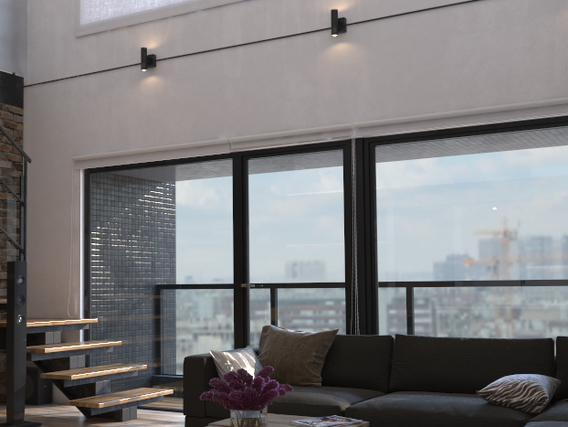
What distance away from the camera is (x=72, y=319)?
6697 millimetres

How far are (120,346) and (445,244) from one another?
292 cm

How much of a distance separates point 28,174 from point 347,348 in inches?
145

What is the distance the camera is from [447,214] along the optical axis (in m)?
5.54

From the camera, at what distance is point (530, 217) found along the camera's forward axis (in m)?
5.28

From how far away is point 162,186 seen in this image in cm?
668

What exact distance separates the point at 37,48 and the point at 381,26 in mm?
3356

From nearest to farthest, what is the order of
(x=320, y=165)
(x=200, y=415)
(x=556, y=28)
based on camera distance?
(x=200, y=415)
(x=556, y=28)
(x=320, y=165)

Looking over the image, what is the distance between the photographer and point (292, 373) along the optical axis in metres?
5.10

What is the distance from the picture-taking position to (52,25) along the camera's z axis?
7319mm

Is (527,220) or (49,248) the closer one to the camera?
(527,220)

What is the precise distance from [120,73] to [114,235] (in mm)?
1379

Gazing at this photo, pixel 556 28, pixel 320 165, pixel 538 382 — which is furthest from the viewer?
pixel 320 165

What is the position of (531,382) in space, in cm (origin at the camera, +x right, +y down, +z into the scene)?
(127, 87, 418)

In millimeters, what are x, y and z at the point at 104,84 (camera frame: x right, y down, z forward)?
(-1548, -1109, 6971)

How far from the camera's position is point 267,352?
5.23 m

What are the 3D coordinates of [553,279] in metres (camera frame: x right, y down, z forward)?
(1.70, 0.42, 5.18)

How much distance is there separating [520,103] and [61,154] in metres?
3.98

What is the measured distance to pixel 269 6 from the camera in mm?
6230

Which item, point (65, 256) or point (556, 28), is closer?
point (556, 28)

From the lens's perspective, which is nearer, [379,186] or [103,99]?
[379,186]

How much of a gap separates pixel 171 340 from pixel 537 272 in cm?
292

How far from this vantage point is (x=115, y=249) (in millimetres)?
6875
